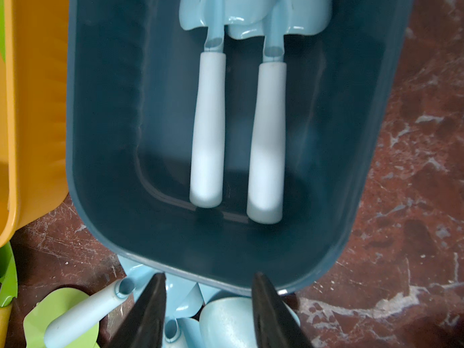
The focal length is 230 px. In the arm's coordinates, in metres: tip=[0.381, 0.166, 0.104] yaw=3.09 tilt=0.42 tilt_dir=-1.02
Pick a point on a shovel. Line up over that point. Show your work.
Shovel: at (300, 13)
Where the gripper would land: (238, 206)
Error right in the image ≈ 0.039 m
Error up in the image ≈ 0.124 m
Image right, in the arm's axes = (cos(yaw), sin(yaw)) = (cos(3.09), sin(3.09)) = (-0.999, 0.052)
Image up, in the arm's axes = (-sin(yaw), cos(yaw)) = (-0.052, -0.999)
Move = error right × image right + error up × image up = 0.039 × (-0.999, 0.052) + 0.124 × (-0.052, -0.999) = (-0.045, -0.122) m
Goal = tip + move = (0.381, 0.166) + (-0.045, -0.122) = (0.336, 0.044) m
Distance to move = √((-0.045)² + (-0.122)²) = 0.130 m
Lined up to begin with (within 0.02 m)? 0.130 ≥ 0.02, so no
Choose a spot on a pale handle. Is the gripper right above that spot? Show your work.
Pale handle: at (262, 207)
Where the gripper would land: (238, 206)
Error right in the image ≈ 0.020 m
Error up in the image ≈ 0.008 m
Image right, in the arm's axes = (cos(yaw), sin(yaw)) = (cos(3.09), sin(3.09)) = (-0.999, 0.052)
Image up, in the arm's axes = (-sin(yaw), cos(yaw)) = (-0.052, -0.999)
Move = error right × image right + error up × image up = 0.020 × (-0.999, 0.052) + 0.008 × (-0.052, -0.999) = (-0.020, -0.007) m
Goal = tip + move = (0.381, 0.166) + (-0.020, -0.007) = (0.361, 0.159) m
Distance to move = √((-0.020)² + (-0.007)²) = 0.021 m
Lined up (within 0.02 m)? 0.021 ≥ 0.02, so no
